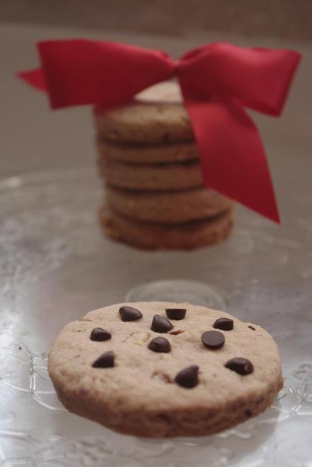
How long is it, the stack of cookie at column 157, row 176? Report lengths in cm. Number only.
Answer:
6.4
For the log: distance between the ribbon loop at column 202, row 98 and the chocolate chip at column 240, row 365? Report lengths in cm. Number only.
Answer:
14.1
Please identify which of the cookie at column 164, row 371 and the ribbon loop at column 202, row 98 is nearest the camera.
Answer:
cookie
Is the ribbon loop at column 202, row 98 the larger one, or is the cookie at column 164, row 371?
Answer:
ribbon loop
I want to know how far the stack of cookie at column 157, row 176 is from the camera. Report lengths in cm. Number only.
Answer:
42.9
What distance is the chocolate chip at column 240, row 365 from the camera at? Report lengths in cm. Number only.
Answer:
32.9
